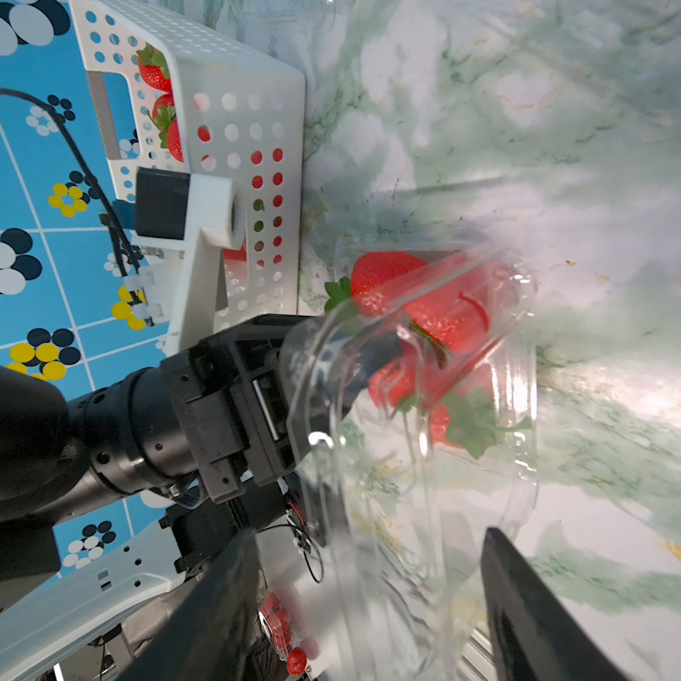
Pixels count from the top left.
> do i go right to grab the white basket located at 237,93?
Nope
> Estimate the vertical offset, in the gripper's frame, from the end-effector axis to the strawberry located at 150,79. Measure in cm.
up 13.1
> Using the camera on the wrist, should the hand be nudged up or down to point right at the white basket?
up
> How far across, left or right, is the strawberry located at 150,79 from the jaws in cm?
left 20.3
